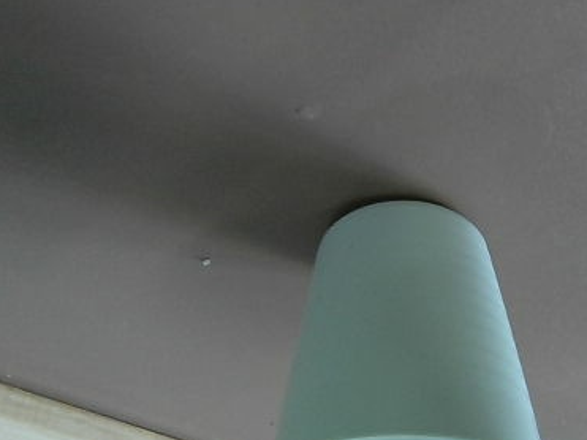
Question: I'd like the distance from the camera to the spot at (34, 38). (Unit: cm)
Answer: 19.5

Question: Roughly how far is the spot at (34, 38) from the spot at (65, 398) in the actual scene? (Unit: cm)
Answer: 22.8

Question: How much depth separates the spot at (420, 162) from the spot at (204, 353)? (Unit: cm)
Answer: 10.7

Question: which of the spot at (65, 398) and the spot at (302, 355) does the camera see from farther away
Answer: spot at (65, 398)

